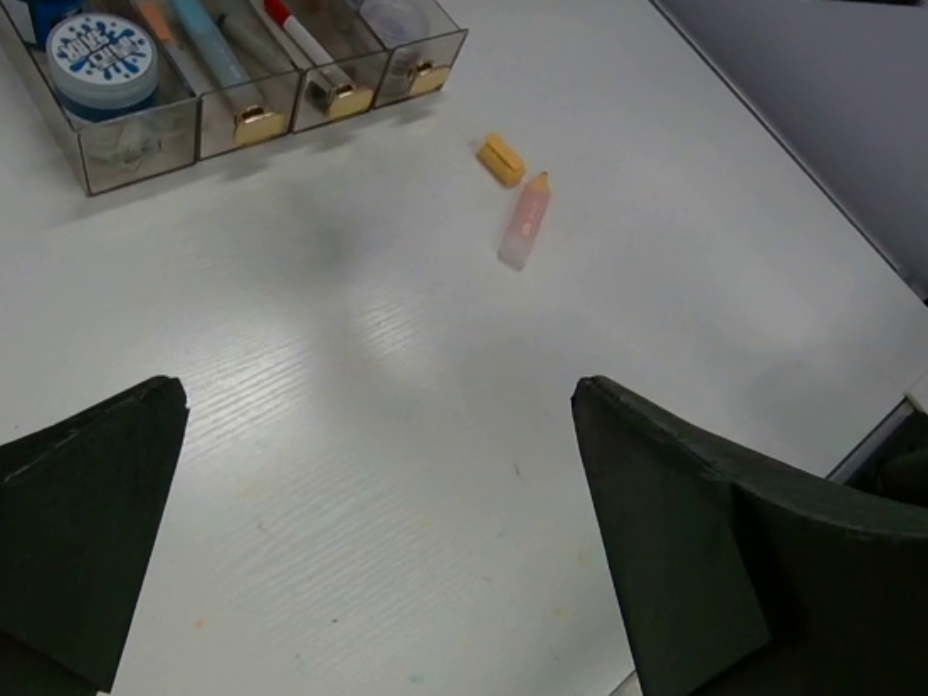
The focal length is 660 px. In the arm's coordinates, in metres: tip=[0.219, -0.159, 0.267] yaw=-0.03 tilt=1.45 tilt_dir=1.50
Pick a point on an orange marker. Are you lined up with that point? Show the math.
Orange marker: pixel (523, 227)
Going straight down, the gripper lands at: (264, 580)
Gap right in the image ≈ 0.178 m
Gap up in the image ≈ 0.272 m
Image right, in the arm's axes = (cos(yaw), sin(yaw)) = (cos(-0.03), sin(-0.03)) = (1.000, -0.030)
Image up, in the arm's axes = (-sin(yaw), cos(yaw)) = (0.030, 1.000)
Move = gap right × image right + gap up × image up = 0.178 × (1.000, -0.030) + 0.272 × (0.030, 1.000) = (0.186, 0.267) m
Target = tip + move = (0.219, -0.159) + (0.186, 0.267) = (0.405, 0.108) m
Length of the move = √(0.186² + 0.267²) = 0.325 m
Lined up (within 0.02 m)? 0.325 ≥ 0.02, so no
